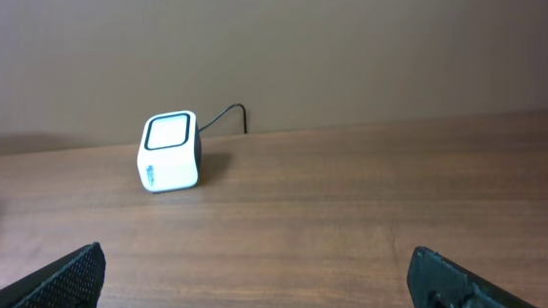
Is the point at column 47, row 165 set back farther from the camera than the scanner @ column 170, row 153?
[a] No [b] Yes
b
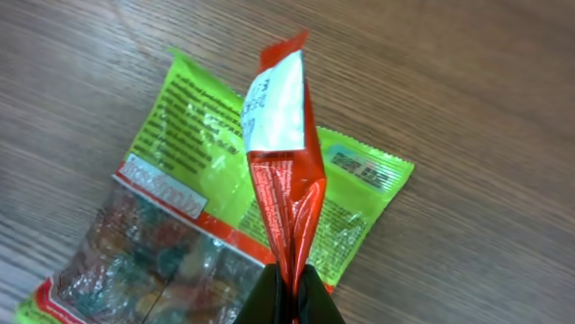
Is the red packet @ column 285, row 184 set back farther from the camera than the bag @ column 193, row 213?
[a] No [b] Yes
a
